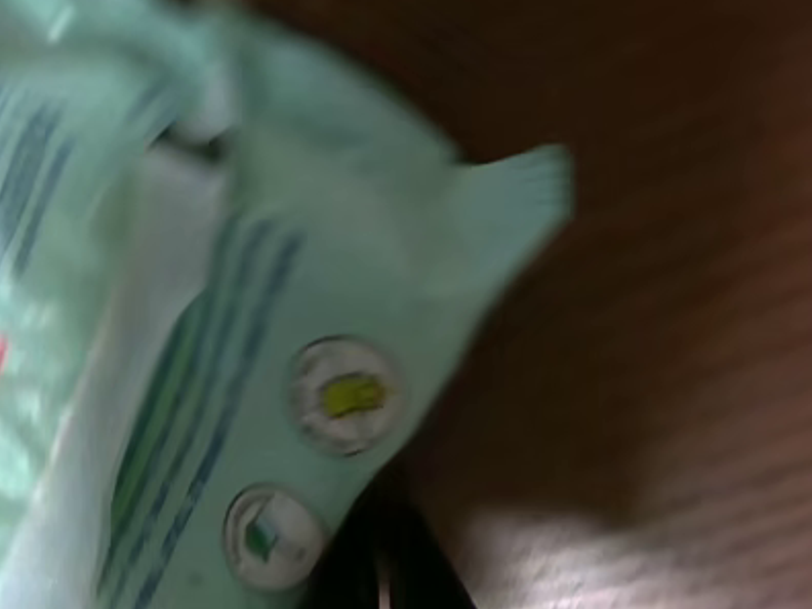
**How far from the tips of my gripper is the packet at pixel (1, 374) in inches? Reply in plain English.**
It measures 2 inches.

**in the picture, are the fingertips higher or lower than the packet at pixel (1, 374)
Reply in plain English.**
The fingertips are lower in the picture.

